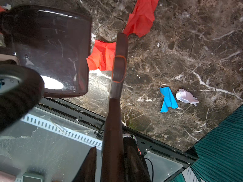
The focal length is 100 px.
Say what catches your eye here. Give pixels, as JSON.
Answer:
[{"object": "brown-handled brush", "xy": [118, 67]}]

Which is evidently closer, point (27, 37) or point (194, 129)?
point (27, 37)

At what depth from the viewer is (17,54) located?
185mm

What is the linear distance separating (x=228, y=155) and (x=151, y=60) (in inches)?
15.77

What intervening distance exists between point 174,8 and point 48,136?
46.9 centimetres

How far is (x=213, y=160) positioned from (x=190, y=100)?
0.283 metres

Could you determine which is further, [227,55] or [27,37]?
[227,55]

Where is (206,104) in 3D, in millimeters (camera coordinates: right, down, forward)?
(246, 39, 327)

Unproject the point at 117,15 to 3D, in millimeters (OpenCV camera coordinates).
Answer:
(-10, -144, 213)

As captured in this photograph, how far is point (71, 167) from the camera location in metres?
0.393

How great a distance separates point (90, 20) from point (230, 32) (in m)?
0.299

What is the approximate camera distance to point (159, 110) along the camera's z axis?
0.321 m

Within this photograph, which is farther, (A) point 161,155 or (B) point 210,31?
(A) point 161,155

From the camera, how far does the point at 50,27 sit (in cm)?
19.7

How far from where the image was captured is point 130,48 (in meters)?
0.241

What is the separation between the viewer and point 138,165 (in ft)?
0.224

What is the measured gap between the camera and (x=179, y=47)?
25.3cm

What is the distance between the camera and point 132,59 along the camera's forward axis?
0.252 meters
